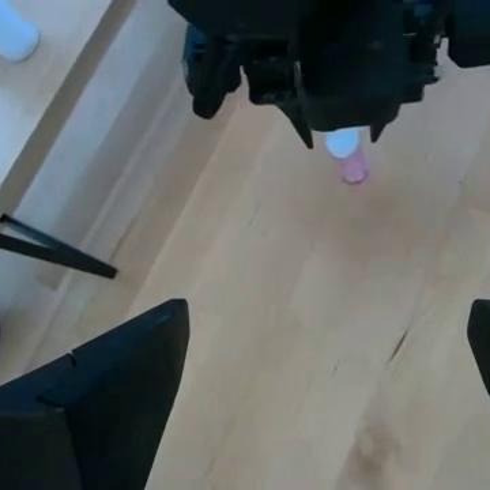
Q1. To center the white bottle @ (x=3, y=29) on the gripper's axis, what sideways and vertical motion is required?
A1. Left: 222 mm, up: 99 mm

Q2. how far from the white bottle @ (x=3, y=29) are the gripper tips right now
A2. About 358 mm

